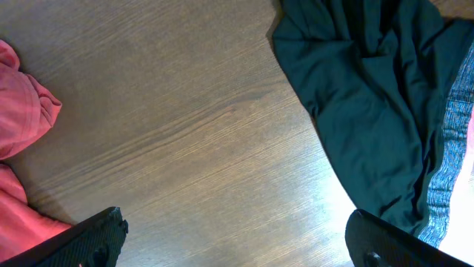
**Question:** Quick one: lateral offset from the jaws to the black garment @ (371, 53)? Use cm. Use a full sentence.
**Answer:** The lateral move that lines the hand up with the black garment @ (371, 53) is 17.7cm to the right.

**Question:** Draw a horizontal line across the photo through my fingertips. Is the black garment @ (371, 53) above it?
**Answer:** Yes.

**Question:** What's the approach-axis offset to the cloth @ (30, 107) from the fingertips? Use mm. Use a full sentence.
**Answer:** In the gripper's forward direction, the gap from the tips to the cloth @ (30, 107) measures 249mm.

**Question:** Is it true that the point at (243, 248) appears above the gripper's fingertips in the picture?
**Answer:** No.

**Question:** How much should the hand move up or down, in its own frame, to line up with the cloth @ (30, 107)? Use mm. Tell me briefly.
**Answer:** It's 36mm down in the gripper's frame.

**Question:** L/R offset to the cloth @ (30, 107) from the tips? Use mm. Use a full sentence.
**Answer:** The lateral offset of the cloth @ (30, 107) from the gripper fingertips is 292mm to the left.

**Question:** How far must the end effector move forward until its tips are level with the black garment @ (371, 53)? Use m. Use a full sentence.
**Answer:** Along where the gripper points, the separation between its tips and the black garment @ (371, 53) is 0.257m.

